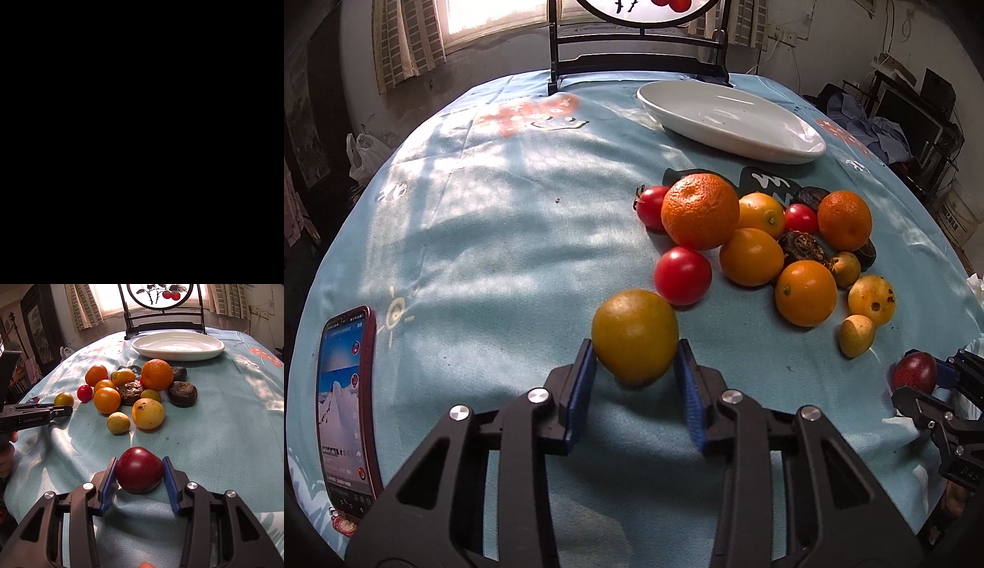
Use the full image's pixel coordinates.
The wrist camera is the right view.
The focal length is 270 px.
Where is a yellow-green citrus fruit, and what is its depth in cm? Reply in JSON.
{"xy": [634, 334], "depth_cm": 10.2}
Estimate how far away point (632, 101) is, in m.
0.34
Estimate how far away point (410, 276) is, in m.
0.15
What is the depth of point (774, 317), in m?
0.14
